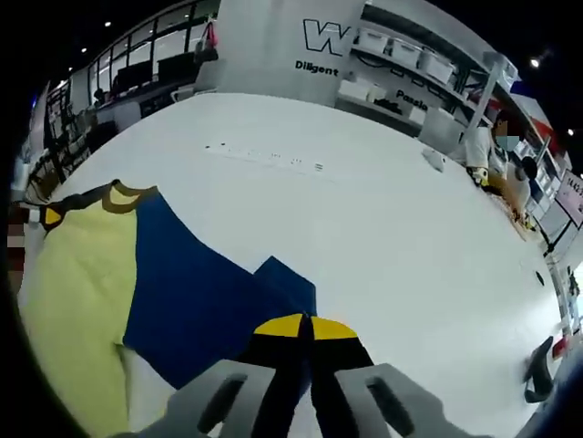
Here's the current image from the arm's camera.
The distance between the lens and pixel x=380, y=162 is 0.42 m.
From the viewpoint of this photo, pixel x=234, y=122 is 0.44 m away.
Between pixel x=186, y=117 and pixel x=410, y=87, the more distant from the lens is pixel x=410, y=87.
